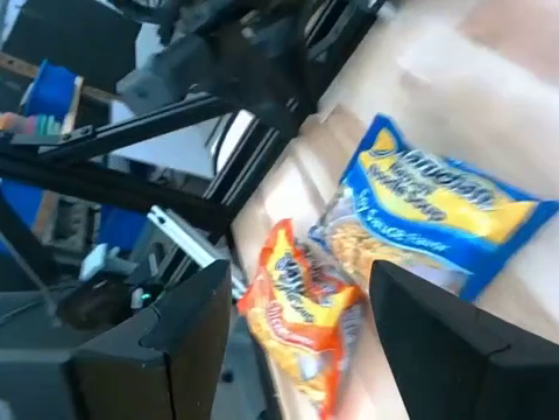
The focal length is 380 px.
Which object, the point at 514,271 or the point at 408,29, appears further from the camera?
the point at 408,29

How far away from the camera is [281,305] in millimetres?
308

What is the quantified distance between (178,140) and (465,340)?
248.0cm

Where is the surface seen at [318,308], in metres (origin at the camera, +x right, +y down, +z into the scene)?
(0.029, 0.075, 0.283)

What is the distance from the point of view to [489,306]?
22.6 cm

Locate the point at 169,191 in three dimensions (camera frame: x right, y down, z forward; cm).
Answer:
(-13.8, -2.3, 46.3)

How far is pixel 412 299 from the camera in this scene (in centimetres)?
8.2

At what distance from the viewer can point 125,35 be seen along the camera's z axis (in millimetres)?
3218

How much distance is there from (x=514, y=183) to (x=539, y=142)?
0.091 ft

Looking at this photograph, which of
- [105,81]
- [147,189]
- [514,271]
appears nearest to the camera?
[514,271]

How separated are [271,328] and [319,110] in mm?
243

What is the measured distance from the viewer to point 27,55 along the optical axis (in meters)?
2.836

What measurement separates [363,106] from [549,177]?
0.595ft

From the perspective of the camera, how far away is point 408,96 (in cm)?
32.2

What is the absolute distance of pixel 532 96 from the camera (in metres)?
0.239

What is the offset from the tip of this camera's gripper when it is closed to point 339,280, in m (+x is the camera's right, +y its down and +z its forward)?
(0.041, 0.038, 0.196)

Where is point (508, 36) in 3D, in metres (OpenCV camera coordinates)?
(0.159, -0.120, 0.262)

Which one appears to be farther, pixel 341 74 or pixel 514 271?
pixel 341 74

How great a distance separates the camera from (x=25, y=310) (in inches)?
53.06

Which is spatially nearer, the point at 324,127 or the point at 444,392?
the point at 444,392

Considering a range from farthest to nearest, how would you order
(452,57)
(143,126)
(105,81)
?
(105,81) → (143,126) → (452,57)

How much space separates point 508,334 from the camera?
0.210 feet

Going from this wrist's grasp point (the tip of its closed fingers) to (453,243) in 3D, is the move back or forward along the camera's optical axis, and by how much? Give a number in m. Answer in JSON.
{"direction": "forward", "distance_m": 0.114}

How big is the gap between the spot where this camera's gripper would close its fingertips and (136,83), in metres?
0.155

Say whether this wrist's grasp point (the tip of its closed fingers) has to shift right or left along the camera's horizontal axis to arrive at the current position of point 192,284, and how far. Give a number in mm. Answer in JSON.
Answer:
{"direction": "left", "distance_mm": 27}

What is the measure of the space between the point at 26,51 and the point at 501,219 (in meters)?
3.582

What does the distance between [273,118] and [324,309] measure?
145 millimetres
